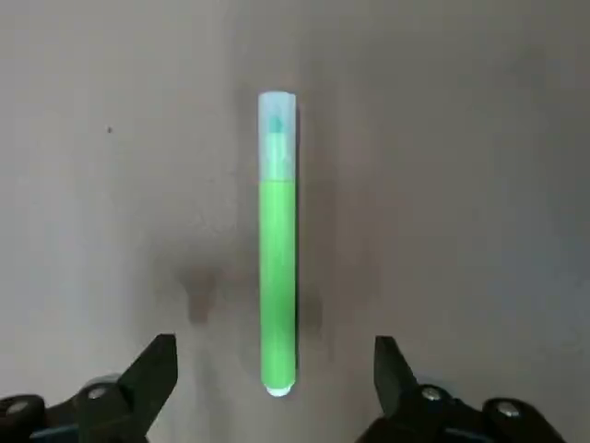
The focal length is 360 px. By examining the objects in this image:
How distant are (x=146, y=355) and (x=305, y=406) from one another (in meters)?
0.087

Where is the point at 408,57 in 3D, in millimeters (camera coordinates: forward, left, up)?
(146, -46, 69)

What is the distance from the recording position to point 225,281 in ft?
0.533

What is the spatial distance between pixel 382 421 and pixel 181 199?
0.385ft

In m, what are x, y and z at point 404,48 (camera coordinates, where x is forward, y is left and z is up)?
(0.146, -0.044, 0.073)

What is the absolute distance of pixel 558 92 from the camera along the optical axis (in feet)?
0.487

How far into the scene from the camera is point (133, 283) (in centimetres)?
16.3

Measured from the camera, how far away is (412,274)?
162 millimetres

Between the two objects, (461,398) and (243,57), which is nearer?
(243,57)

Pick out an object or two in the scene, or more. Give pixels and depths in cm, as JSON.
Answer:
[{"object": "green pen", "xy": [277, 250], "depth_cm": 15.5}]

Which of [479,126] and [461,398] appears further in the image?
[461,398]

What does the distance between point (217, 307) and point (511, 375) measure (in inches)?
5.65

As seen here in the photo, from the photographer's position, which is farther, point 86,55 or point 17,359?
point 17,359

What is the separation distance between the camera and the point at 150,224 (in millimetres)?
158

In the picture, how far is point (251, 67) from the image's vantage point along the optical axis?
5.79 inches

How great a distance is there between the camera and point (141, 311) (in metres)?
0.165

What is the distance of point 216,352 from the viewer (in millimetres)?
168

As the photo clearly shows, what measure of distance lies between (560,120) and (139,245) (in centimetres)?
19.0
